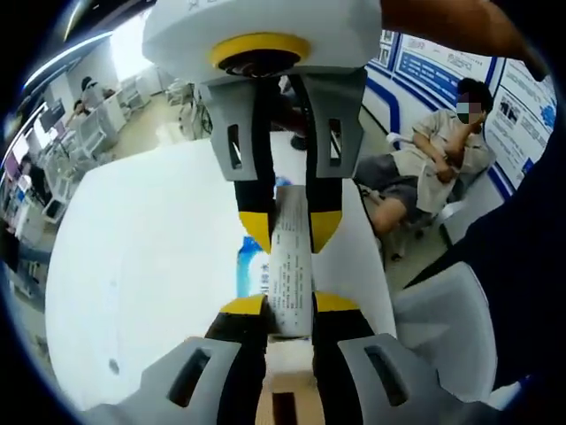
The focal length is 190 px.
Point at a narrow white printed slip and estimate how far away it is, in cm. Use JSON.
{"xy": [289, 297], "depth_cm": 11.1}
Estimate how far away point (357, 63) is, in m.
0.06
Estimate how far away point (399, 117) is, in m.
1.63
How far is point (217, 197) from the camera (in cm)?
41.0
